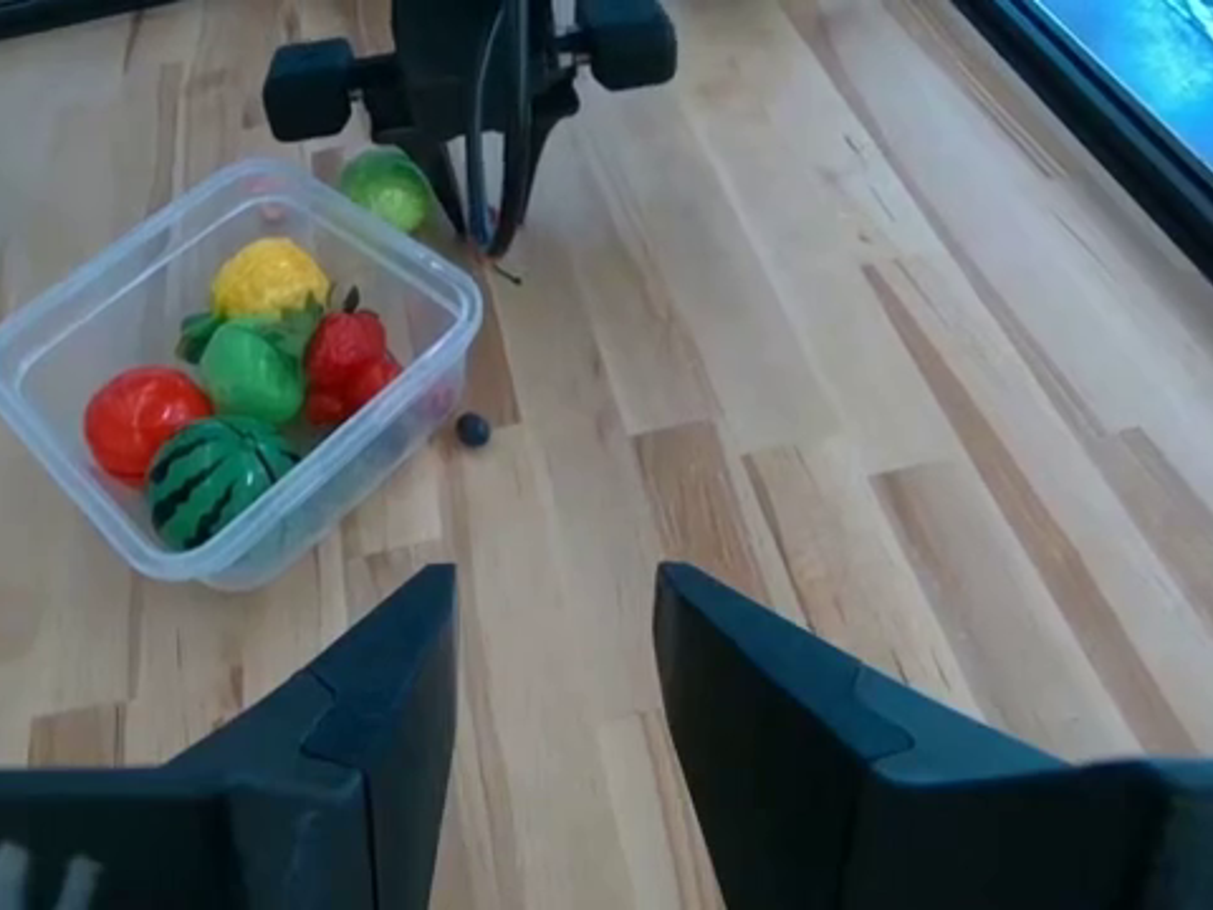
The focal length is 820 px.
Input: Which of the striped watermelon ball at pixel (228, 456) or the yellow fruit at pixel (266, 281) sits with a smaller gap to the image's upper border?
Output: the yellow fruit
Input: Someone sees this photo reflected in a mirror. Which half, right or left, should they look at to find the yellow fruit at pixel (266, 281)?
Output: right
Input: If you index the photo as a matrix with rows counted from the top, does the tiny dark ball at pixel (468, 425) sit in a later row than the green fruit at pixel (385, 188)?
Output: yes
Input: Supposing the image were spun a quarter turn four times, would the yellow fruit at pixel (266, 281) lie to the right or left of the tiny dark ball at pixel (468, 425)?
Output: left
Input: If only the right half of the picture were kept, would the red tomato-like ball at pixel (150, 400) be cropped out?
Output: yes
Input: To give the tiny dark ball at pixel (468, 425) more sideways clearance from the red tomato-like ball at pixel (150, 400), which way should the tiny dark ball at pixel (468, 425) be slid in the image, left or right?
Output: right
